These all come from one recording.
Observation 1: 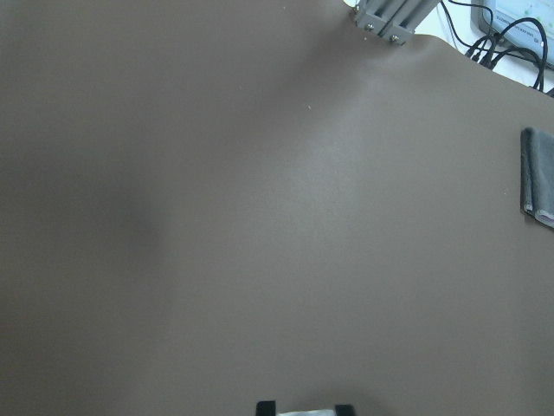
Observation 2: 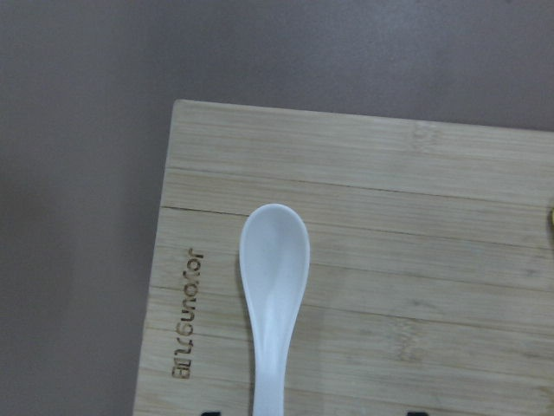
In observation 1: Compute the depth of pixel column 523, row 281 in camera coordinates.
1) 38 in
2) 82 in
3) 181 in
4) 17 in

4

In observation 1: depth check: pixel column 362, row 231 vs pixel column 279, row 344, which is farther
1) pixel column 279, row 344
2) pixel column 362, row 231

2

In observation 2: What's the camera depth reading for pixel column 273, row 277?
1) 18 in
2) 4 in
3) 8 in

3

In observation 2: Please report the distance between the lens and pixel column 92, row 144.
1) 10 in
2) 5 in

1

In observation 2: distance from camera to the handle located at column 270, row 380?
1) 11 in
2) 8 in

2

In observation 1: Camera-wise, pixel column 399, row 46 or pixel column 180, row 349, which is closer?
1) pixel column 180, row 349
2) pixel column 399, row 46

1

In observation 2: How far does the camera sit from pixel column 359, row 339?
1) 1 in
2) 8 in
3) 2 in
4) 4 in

2

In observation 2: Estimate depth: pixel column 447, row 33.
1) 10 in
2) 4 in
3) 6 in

1

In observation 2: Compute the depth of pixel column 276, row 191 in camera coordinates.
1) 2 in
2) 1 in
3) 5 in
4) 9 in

4

